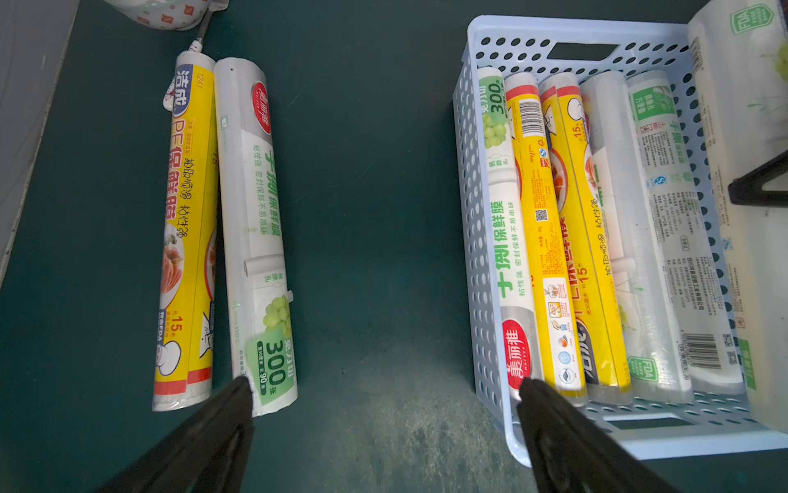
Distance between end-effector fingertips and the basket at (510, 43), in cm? 30.6 cm.
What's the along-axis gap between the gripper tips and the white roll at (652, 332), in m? 0.116 m.
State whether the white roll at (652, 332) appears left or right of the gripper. Right.
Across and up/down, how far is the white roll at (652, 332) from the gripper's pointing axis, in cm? 22.8 cm right, 8.9 cm down.
